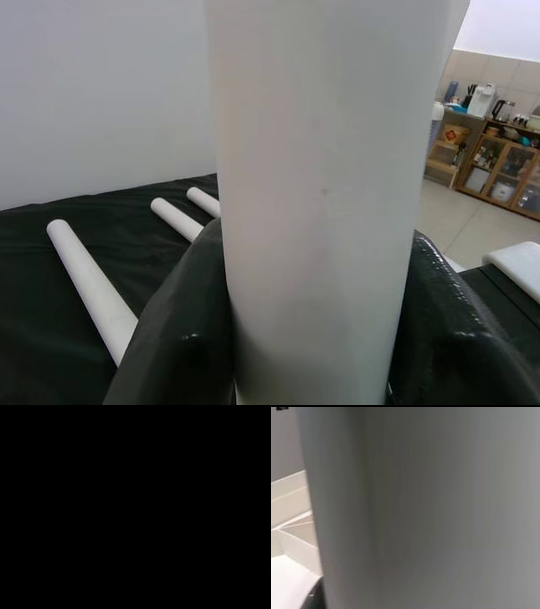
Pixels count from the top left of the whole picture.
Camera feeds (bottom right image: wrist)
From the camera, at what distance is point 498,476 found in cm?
5.1

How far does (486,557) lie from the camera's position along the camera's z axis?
53 millimetres

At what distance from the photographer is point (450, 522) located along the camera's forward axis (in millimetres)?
51

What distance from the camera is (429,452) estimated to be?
0.05 meters

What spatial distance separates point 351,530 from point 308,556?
328 millimetres

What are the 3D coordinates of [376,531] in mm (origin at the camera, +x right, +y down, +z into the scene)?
(-5, 4, 54)

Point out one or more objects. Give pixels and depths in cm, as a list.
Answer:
- leg [438, 545]: 5.2 cm

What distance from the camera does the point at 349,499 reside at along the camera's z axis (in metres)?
0.05

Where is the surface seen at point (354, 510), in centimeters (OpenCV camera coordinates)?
(-0.8, 0.0, 5.5)

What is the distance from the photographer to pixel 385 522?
5.3cm

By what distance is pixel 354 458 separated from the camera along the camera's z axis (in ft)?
0.17

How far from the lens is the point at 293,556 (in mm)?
379

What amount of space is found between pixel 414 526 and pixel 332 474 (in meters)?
0.02

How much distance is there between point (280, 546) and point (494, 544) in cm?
37.0
